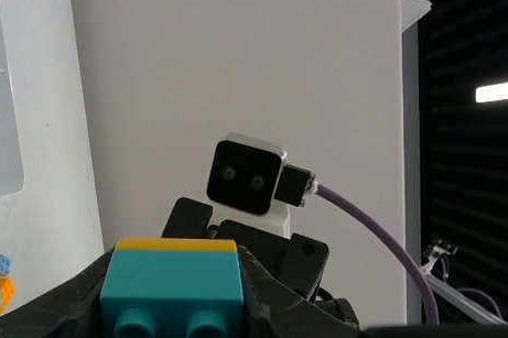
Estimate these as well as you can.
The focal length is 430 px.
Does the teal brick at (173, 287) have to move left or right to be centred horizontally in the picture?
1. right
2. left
1
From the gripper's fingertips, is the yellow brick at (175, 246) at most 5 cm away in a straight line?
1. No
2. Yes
2
